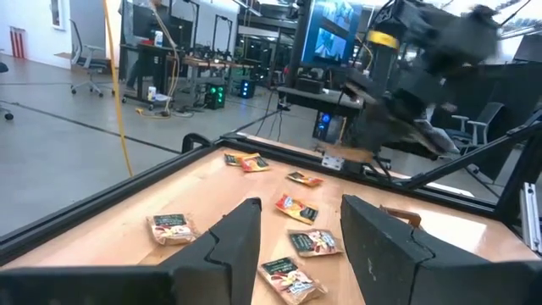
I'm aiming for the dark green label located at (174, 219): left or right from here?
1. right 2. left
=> 2
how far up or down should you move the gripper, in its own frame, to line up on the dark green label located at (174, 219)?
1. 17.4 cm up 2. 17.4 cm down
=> 2
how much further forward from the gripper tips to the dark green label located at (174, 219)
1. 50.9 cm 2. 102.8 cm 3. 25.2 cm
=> 3
